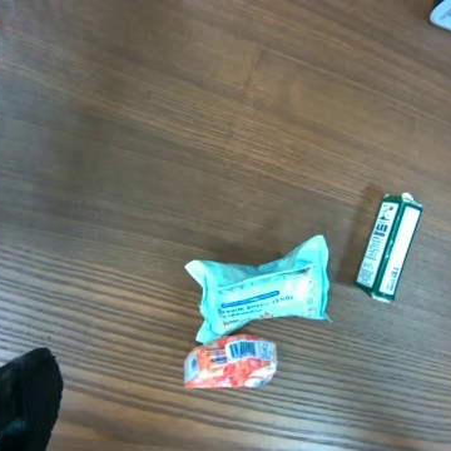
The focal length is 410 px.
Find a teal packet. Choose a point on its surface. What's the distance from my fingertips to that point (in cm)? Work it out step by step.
Where the fingertips would meet: pixel (260, 370), depth ≈ 9.5 cm
Teal packet: pixel (278, 288), depth ≈ 33.6 cm
Forward = object depth - fingertip depth = 33.6 - 9.5 = 24.1 cm
Right of the fingertips ≈ 1.2 cm
Down from the fingertips ≈ 1.8 cm
Straight-line distance = sqrt(forward^2 + right^2 + down^2) = sqrt(24.1^2 + 1.2^2 + 1.8^2) = 24.2 cm
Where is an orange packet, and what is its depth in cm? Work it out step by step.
Position in the image: (233, 362)
Opposite edges: (186, 361), (276, 361)
Size in pixels = 276 - 186 = 90 px
Actual size ≈ 7.4 cm
Distance = focal length * actual size / size in pixels = 410 * 7.4 / 90 = 33.7 cm
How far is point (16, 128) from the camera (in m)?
0.309
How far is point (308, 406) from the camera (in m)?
0.406
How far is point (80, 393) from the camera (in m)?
0.344
